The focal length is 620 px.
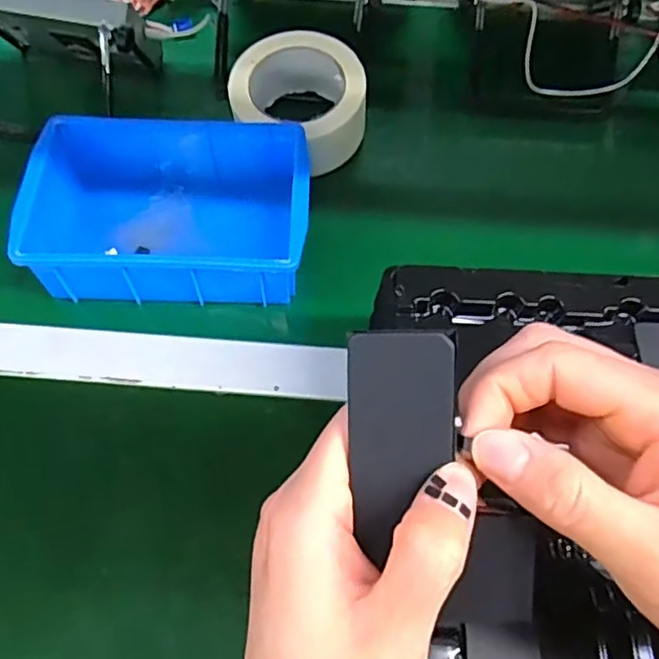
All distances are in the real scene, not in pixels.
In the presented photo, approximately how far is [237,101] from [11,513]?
347 mm

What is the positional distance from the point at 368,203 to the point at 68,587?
1.229ft

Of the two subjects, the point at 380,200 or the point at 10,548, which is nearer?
the point at 10,548

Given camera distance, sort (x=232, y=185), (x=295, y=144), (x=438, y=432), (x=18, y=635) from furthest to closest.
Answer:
(x=232, y=185)
(x=295, y=144)
(x=18, y=635)
(x=438, y=432)

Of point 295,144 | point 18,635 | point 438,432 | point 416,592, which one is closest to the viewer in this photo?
point 416,592

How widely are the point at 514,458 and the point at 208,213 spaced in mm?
387

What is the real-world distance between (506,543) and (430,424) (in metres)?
0.046

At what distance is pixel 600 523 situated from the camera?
0.567 ft

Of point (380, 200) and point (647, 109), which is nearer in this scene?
point (380, 200)

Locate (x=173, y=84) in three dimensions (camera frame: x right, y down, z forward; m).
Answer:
(-0.148, -0.231, 0.584)

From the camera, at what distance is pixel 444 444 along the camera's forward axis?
0.629 feet

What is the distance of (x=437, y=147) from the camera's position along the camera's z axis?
22.52 inches

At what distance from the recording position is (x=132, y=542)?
1.347 feet

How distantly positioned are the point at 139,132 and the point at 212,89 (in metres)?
0.123

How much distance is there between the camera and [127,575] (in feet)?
1.322

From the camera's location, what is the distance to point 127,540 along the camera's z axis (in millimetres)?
411

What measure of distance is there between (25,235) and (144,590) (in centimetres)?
25.1

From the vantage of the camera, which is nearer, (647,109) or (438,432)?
(438,432)

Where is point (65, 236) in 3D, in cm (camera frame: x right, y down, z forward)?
(-20.2, -7.1, 47.2)

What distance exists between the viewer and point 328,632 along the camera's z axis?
175 mm

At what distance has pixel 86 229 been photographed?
1.608 feet

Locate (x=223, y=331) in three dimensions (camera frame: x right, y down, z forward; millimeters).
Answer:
(-88, 2, 515)

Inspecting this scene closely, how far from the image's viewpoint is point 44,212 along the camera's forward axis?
44.5 centimetres
